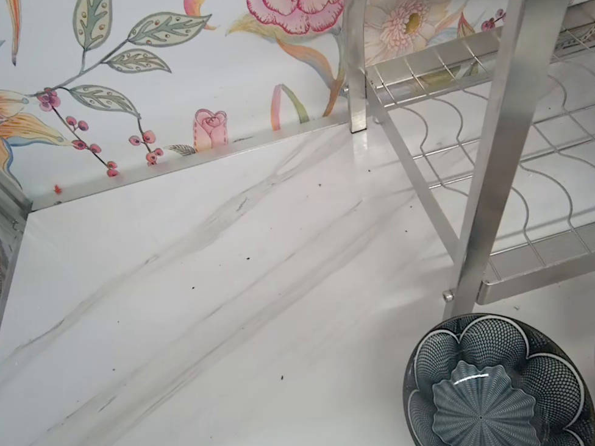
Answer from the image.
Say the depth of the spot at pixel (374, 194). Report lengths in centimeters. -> 45.0 centimeters.
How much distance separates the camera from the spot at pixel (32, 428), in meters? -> 0.360 meters.
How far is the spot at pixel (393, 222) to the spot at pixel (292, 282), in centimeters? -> 12.0 centimeters.
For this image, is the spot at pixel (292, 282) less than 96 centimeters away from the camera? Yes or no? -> Yes.
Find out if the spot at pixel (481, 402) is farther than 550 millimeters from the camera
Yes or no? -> No.
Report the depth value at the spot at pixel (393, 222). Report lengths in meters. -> 0.423 meters.
